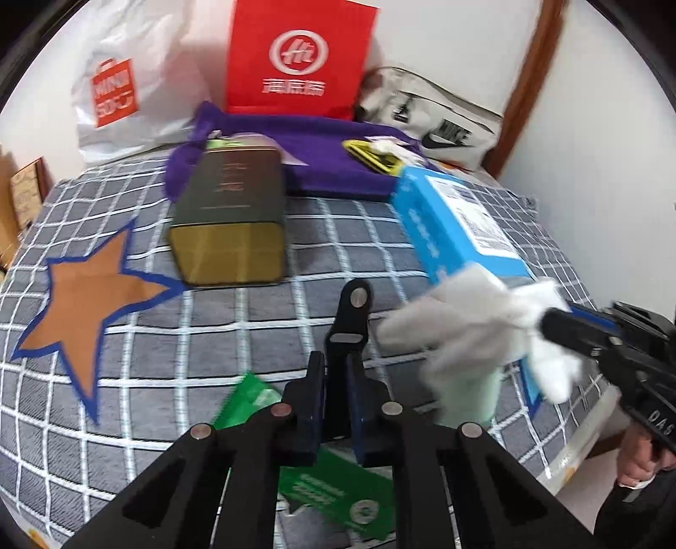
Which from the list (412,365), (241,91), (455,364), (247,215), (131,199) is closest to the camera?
(455,364)

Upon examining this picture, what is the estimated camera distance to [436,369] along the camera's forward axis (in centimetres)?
12.2

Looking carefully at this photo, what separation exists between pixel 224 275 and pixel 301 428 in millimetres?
135

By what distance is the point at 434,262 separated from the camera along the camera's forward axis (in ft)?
0.726

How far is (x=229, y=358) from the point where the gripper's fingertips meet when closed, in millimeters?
69

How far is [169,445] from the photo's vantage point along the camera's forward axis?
0.357 ft

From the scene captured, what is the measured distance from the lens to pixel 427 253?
9.11 inches

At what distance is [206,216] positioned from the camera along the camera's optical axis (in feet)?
0.454

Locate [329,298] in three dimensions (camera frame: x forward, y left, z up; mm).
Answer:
(196, 3, -4)

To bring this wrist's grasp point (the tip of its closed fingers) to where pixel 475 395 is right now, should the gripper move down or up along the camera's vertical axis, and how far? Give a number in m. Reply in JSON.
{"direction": "down", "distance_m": 0.020}

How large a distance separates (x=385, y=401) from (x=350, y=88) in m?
0.463

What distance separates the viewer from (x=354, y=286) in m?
0.128

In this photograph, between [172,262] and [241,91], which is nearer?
[172,262]

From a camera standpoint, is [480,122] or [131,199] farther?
[480,122]

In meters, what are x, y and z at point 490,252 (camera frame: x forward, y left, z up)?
(0.189, -0.132, 0.035)

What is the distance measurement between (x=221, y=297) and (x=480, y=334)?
0.168 m

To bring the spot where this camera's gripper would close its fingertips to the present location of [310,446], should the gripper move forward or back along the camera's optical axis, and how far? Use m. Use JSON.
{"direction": "back", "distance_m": 0.064}

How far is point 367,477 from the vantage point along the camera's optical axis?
0.123 m

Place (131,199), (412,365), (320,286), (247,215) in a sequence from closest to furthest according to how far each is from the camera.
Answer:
(247,215), (412,365), (320,286), (131,199)

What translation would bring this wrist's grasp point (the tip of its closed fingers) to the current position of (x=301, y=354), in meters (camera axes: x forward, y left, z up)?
(0.034, 0.020, -0.004)

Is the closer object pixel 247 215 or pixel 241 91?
pixel 247 215

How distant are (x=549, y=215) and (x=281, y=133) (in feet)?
2.193

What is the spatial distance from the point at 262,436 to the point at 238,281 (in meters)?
0.138

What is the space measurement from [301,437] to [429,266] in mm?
201

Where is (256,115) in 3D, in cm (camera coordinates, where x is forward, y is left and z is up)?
(33.9, 12.6, 29.2)

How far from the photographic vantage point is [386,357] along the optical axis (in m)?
0.174

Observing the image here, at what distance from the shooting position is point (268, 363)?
15.5cm
